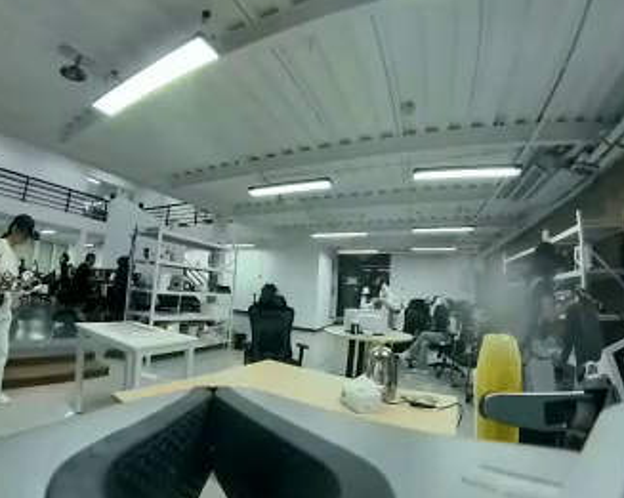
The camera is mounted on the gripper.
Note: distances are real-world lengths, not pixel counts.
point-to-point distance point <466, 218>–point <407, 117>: 11.9 feet
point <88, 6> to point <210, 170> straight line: 9.2 feet
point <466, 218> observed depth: 18.9 feet
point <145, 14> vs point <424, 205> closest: Point <145, 14>
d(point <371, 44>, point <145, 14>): 5.1 feet
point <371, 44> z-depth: 6.2 feet
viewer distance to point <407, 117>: 9.3 feet
